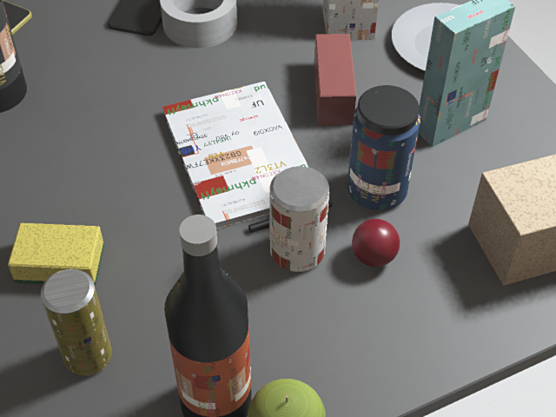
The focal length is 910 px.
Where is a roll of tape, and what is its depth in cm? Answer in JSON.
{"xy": [199, 24], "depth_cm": 129.6}
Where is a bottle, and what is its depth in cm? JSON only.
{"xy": [208, 329], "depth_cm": 79.8}
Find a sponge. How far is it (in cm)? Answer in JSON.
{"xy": [55, 251], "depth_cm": 105.1}
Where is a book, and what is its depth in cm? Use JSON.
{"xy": [233, 150], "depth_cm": 118.3}
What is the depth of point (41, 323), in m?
1.033
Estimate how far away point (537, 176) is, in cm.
104.5
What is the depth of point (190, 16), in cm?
130.1
